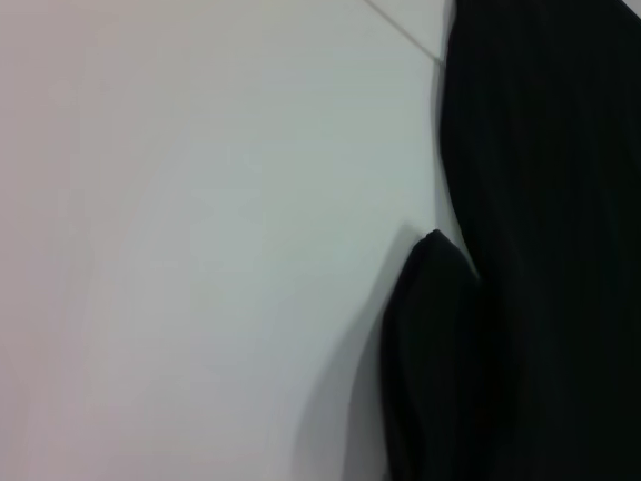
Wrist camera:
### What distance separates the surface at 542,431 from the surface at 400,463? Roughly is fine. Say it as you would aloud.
Six centimetres.

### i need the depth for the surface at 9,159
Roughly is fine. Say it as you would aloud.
Eighteen centimetres.

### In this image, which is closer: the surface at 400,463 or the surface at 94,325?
The surface at 94,325.

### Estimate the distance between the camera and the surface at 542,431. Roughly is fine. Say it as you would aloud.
Twenty-five centimetres.

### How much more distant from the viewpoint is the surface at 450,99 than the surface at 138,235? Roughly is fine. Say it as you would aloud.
Fourteen centimetres.

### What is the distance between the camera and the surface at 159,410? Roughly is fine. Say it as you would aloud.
Eighteen centimetres.

